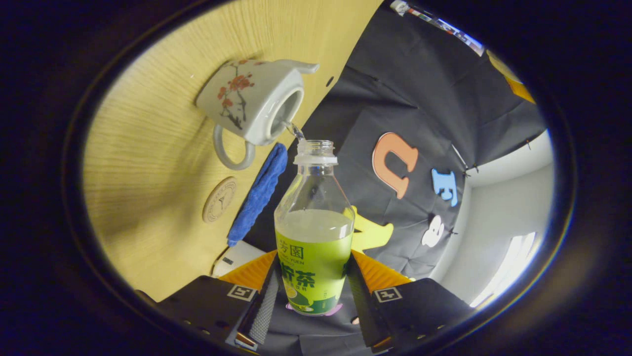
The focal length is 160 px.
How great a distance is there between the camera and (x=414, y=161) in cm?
82.7

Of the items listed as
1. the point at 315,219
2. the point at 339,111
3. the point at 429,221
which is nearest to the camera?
the point at 315,219

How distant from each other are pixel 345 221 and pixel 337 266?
0.040 m

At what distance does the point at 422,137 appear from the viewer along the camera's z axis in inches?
33.55

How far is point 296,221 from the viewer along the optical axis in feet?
0.311

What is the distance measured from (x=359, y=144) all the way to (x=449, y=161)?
2.952ft

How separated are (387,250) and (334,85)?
106.7 cm

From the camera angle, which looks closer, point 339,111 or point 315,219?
point 315,219

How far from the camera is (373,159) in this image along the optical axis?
732mm

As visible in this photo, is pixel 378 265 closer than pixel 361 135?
Yes

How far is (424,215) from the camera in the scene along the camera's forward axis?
80.4 cm

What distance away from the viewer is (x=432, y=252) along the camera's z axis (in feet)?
2.663

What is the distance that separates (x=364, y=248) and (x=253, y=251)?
1.663 ft

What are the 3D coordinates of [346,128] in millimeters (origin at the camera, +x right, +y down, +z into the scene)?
(141, -292, 711)

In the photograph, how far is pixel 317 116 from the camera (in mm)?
688

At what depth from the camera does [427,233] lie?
2.617ft

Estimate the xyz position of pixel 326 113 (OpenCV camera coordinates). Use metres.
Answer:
(0.042, -0.376, 0.701)
